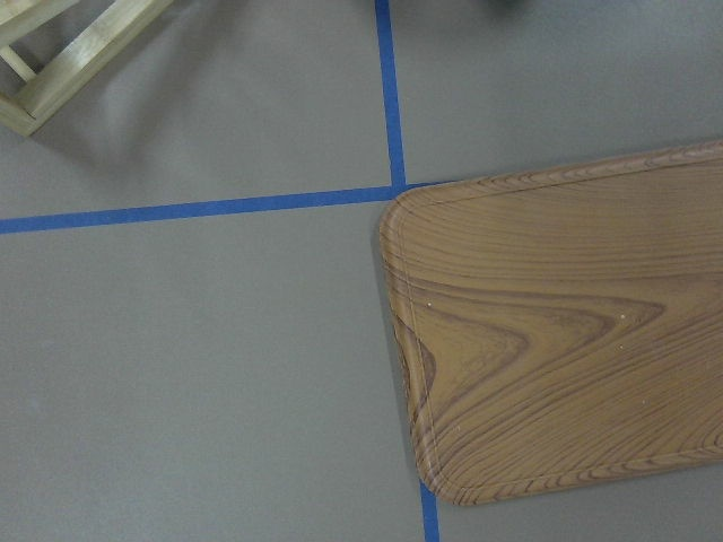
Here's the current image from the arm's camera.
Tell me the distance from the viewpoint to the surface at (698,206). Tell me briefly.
Around 36 centimeters.
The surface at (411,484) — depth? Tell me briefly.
Roughly 36 centimeters from the viewpoint.
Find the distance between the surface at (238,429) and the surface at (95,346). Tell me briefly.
About 12 centimeters, straight-line.
